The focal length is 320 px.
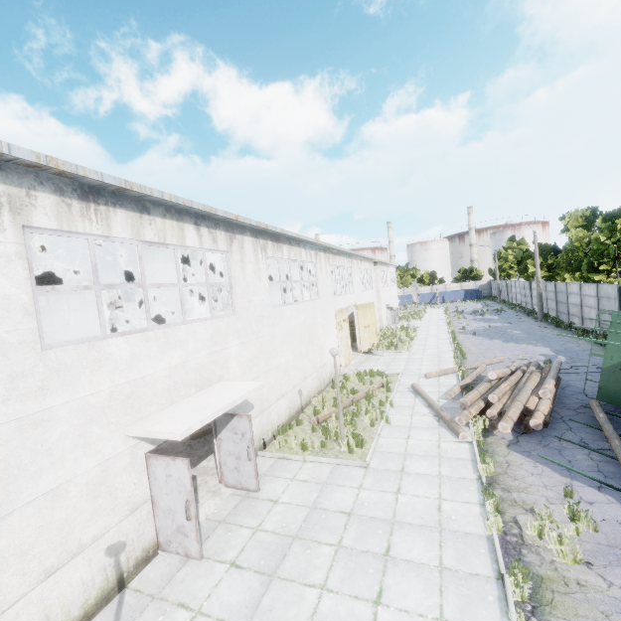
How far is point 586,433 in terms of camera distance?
33.1 feet

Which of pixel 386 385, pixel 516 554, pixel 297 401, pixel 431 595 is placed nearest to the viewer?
pixel 431 595

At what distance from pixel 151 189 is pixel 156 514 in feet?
23.7

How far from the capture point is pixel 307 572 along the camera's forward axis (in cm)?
620

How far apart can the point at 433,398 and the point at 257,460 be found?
8281 millimetres

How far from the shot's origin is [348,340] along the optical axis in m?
22.4

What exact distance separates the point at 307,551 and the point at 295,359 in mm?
8182

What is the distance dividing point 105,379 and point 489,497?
8.72 meters

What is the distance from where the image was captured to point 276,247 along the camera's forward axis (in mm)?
13469

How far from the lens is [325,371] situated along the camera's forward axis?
1775 cm

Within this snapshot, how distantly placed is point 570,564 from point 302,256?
534 inches

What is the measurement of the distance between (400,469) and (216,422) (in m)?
5.51

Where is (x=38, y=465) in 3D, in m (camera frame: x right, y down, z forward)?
(-4.40, 2.50, 5.14)

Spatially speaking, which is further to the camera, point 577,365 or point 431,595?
point 577,365

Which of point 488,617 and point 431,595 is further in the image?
point 431,595

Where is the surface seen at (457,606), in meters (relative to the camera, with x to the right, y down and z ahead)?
(2.42, 4.88, 5.27)

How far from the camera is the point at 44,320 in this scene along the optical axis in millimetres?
30658

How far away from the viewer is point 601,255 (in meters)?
25.8

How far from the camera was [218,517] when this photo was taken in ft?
26.5

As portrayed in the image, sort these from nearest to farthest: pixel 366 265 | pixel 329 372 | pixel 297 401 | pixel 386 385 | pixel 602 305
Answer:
1. pixel 297 401
2. pixel 386 385
3. pixel 329 372
4. pixel 602 305
5. pixel 366 265

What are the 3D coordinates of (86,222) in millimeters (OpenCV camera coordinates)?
(-4342, -1717, 6155)

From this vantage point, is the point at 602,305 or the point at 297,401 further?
the point at 602,305

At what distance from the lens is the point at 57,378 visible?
5.48 meters
